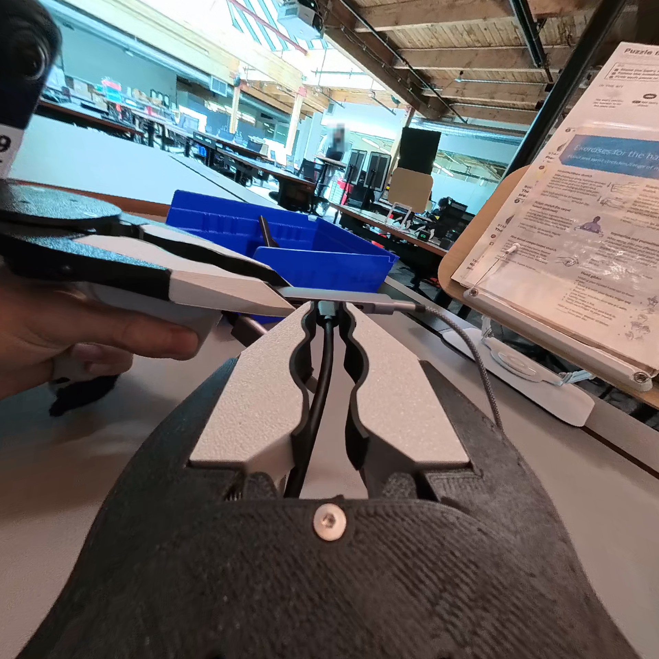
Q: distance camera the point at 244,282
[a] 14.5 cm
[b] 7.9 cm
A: [a]
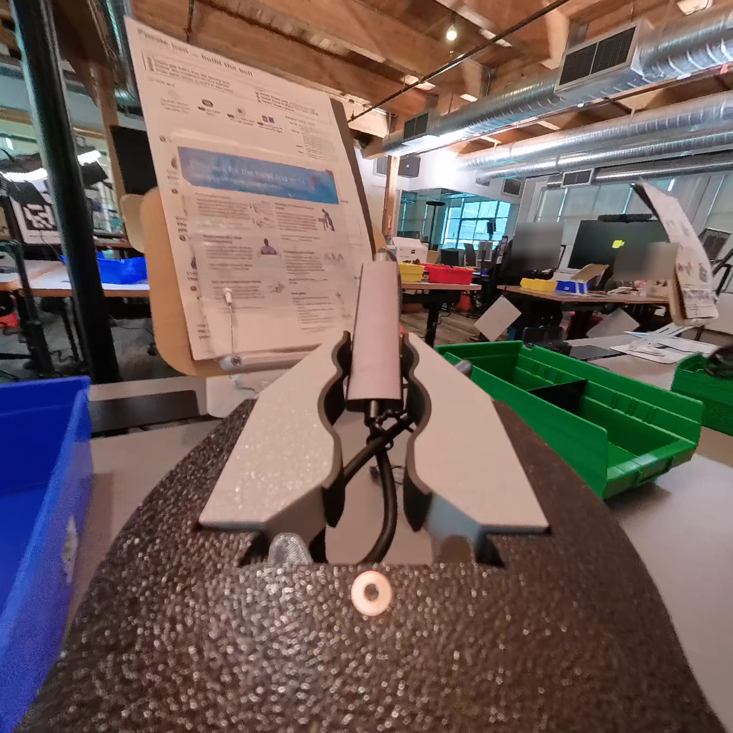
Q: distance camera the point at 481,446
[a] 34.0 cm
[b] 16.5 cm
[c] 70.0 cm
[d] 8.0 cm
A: [d]
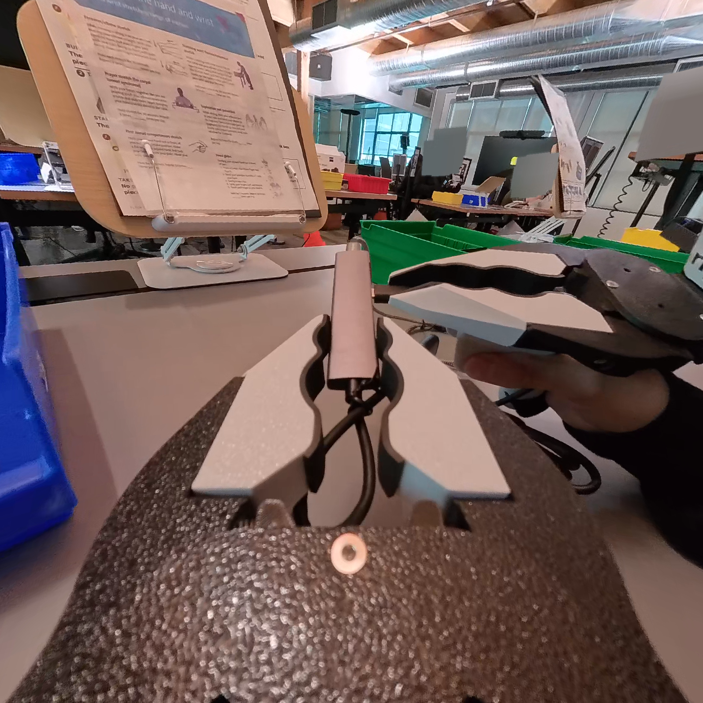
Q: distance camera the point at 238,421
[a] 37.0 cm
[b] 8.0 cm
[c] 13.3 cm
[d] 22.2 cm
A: [b]
